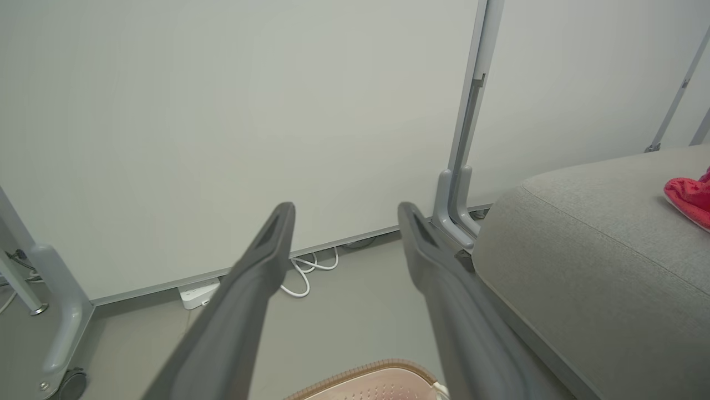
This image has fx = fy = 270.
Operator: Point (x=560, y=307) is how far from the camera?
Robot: 16.9 inches.
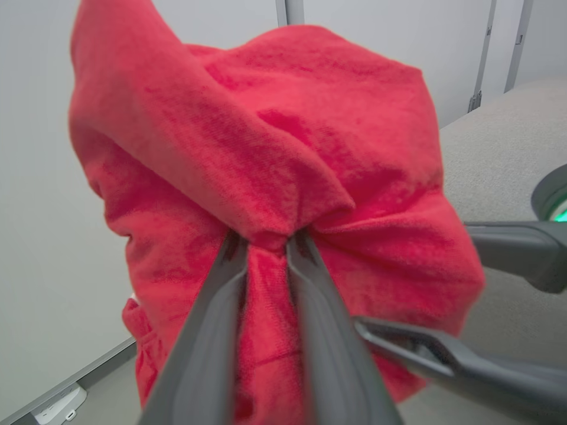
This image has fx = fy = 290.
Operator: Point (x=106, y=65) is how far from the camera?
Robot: 3.3 inches.
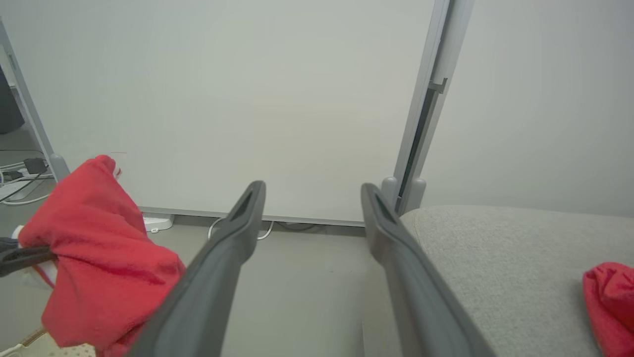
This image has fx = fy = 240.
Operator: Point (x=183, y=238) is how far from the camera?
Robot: 29.5 inches.
